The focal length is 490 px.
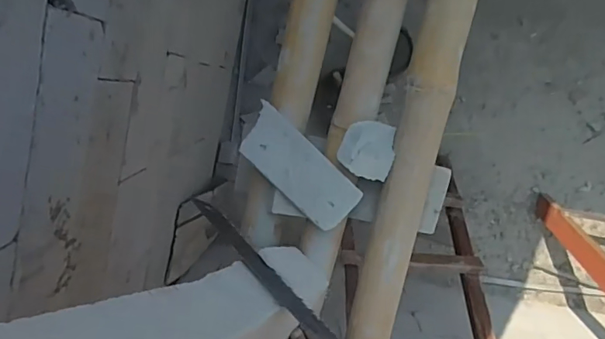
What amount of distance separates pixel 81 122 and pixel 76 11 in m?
0.190

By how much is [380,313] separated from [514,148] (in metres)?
2.248

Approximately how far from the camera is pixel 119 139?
1029 millimetres

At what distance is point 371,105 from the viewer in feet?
2.208

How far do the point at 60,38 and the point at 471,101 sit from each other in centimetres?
232.5

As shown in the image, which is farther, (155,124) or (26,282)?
(155,124)

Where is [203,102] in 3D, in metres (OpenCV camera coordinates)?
(-0.389, -0.264, 1.916)

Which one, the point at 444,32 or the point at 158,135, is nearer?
the point at 444,32

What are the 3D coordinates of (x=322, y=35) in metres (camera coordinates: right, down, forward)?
(0.027, -0.186, 0.671)

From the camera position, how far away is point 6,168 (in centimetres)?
60.9

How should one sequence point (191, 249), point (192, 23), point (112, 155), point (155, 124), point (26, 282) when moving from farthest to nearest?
point (191, 249), point (192, 23), point (155, 124), point (112, 155), point (26, 282)

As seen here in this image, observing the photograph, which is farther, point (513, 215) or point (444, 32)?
point (513, 215)

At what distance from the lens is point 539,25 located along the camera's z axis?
247.6cm

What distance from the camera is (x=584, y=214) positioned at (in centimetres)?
246.6

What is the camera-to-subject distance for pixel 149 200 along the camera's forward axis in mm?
1418

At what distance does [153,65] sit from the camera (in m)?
1.173

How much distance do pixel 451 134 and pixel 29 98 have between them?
2.368 meters

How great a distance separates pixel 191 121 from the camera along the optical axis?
1746 millimetres

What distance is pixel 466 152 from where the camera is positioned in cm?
271.2

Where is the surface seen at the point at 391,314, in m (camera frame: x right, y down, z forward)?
(0.131, 0.215, 0.719)

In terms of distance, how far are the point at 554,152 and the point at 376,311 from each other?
7.606 feet

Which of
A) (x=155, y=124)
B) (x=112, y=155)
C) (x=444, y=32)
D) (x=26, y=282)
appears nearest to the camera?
(x=444, y=32)

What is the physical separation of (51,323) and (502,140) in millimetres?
2688
